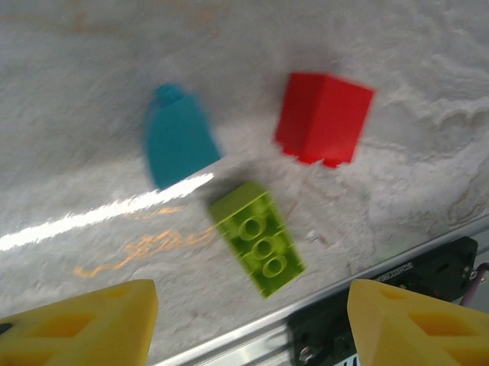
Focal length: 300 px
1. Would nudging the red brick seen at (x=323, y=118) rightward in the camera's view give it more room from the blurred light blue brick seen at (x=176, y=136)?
Yes.
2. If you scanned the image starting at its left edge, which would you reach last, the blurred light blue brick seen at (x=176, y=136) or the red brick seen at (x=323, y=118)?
The red brick.
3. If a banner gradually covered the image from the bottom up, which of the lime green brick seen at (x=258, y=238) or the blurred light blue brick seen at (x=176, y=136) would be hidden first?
The lime green brick.
